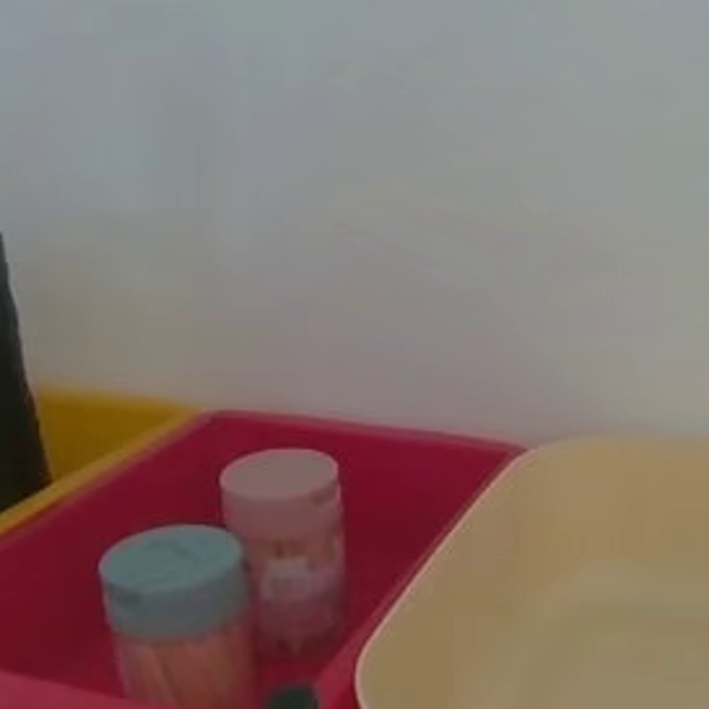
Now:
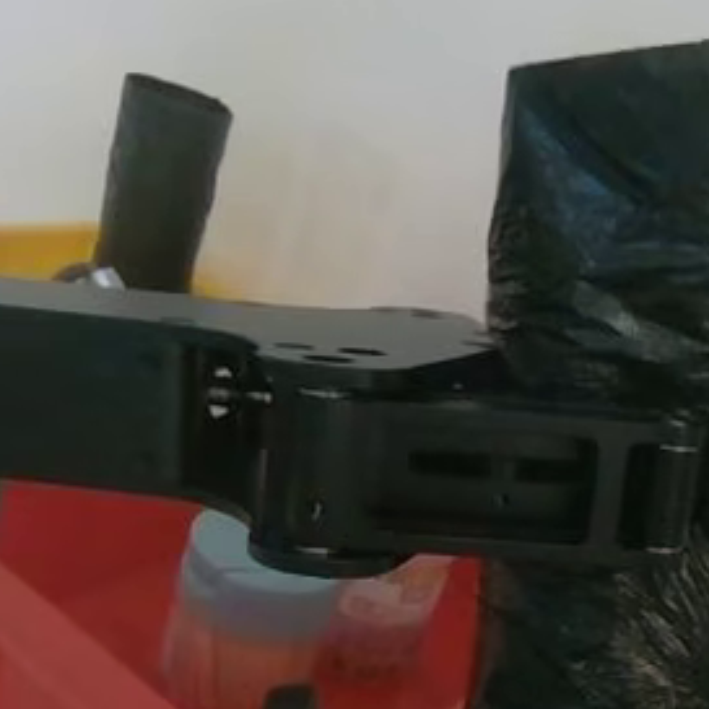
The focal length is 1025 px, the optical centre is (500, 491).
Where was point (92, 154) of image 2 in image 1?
out of view
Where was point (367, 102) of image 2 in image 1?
[115, 178]
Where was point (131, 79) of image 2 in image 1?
out of view
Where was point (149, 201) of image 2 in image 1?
out of view
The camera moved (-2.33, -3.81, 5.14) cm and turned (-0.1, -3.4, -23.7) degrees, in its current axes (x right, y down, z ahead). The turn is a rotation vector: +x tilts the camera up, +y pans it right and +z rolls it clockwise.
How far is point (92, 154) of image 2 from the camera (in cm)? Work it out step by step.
In image 1: out of view, so can't triangulate
Estimated depth ≈ 57.8 cm
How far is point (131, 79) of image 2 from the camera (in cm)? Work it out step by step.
In image 1: out of view, so can't triangulate
Estimated depth ≈ 40.8 cm
